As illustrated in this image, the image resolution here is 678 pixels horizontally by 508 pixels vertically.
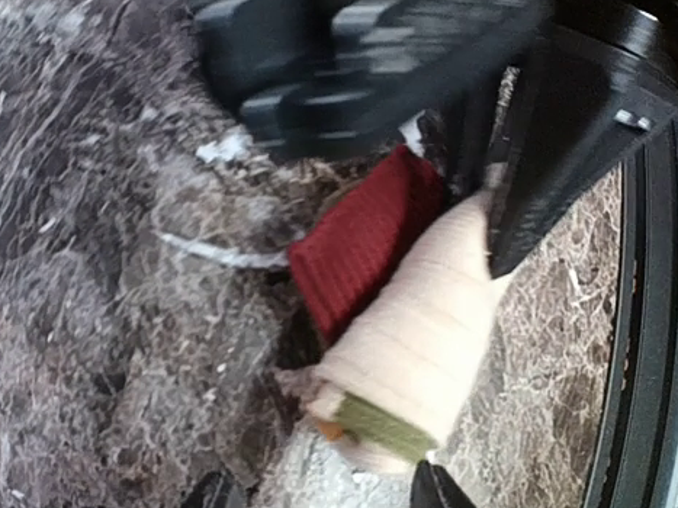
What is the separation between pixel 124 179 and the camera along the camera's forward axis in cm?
14.7

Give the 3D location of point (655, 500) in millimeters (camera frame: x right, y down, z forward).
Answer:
(147, 115, 180)

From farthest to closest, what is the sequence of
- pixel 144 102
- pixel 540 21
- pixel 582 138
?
pixel 144 102, pixel 582 138, pixel 540 21

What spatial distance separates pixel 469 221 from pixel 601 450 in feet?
0.406

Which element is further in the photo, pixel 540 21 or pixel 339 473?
pixel 339 473

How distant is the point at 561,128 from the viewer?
0.325 ft

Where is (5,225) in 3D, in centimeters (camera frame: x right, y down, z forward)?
(-10.5, -0.8, 13.3)

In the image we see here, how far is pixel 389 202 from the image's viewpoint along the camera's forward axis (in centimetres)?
14.7

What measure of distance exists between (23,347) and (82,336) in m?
0.019

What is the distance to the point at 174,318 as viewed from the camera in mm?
143

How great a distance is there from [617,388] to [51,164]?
0.762 feet

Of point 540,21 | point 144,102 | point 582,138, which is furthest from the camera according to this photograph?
point 144,102

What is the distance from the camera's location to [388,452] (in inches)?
4.56

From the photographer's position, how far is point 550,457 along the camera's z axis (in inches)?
6.66

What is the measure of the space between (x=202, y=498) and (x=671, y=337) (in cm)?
22.1

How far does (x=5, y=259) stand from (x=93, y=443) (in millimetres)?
63

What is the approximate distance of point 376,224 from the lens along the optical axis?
0.144m

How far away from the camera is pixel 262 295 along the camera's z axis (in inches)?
6.00

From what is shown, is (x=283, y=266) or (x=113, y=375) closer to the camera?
(x=113, y=375)

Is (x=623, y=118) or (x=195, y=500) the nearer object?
(x=195, y=500)

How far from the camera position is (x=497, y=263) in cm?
13.5

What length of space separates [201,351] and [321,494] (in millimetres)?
58

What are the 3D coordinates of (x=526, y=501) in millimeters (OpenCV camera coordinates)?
(70, 93, 163)
